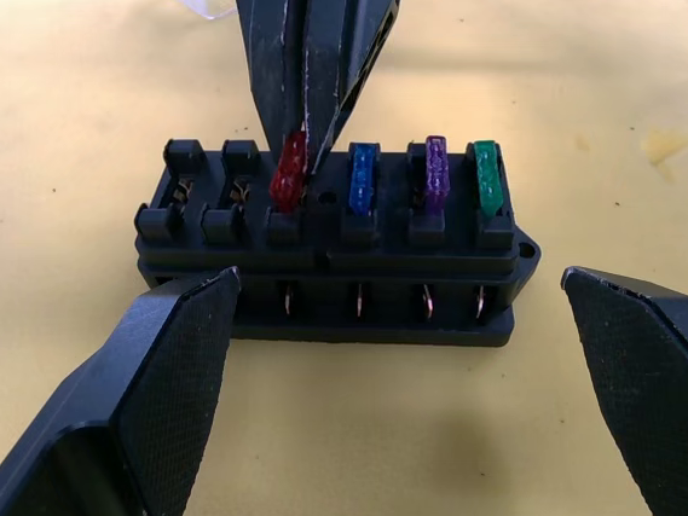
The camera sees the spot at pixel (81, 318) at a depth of 136 millimetres.
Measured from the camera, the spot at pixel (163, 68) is 201 millimetres away.
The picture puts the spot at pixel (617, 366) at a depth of 81 millimetres.
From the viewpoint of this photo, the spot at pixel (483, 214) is 114 millimetres away.
